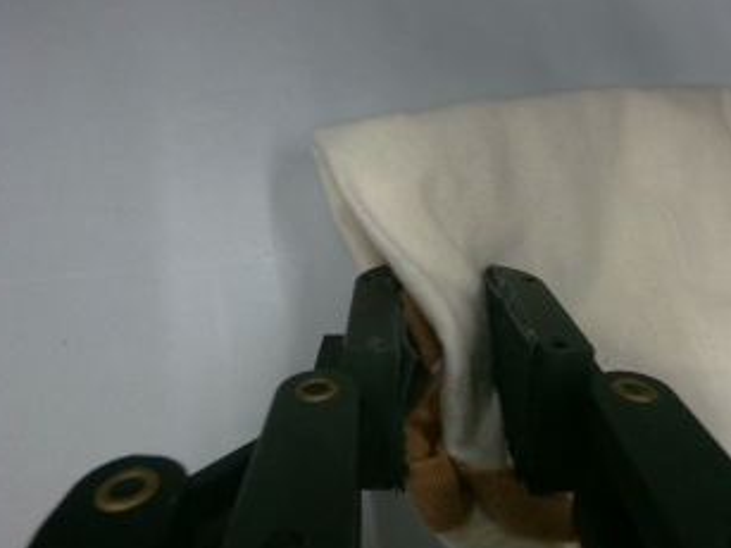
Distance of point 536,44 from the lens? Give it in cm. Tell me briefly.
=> Seen from the camera, point 536,44 lies at a depth of 13.7 cm.
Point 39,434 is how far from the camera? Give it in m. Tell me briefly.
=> Seen from the camera, point 39,434 lies at a depth of 0.097 m.
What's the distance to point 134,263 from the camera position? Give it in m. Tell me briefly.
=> Relative to the camera, point 134,263 sits at a depth of 0.108 m.
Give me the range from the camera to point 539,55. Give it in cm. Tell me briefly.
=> Relative to the camera, point 539,55 sits at a depth of 13.6 cm.
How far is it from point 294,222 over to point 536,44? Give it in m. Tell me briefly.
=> The distance separating point 294,222 and point 536,44 is roughly 0.084 m.
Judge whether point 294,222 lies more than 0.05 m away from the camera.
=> yes
